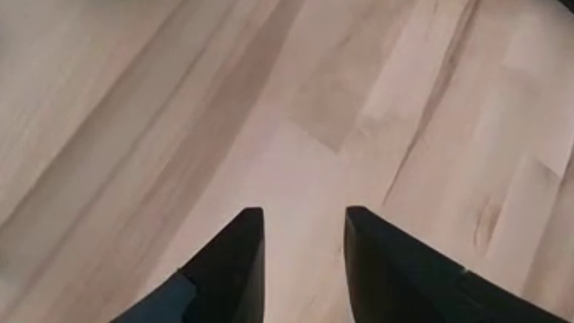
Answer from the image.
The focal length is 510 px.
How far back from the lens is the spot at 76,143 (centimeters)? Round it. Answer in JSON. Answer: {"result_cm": 29}
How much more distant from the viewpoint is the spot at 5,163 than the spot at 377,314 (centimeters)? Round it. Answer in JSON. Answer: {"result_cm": 15}
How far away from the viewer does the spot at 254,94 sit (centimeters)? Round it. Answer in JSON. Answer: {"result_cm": 34}
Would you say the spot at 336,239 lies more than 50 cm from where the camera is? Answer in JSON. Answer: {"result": false}
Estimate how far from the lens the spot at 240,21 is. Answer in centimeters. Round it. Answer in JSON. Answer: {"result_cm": 35}
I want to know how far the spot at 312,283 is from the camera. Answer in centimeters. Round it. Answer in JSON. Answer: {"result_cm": 33}
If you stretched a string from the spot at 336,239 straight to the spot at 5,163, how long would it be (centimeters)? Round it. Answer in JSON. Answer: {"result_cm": 20}
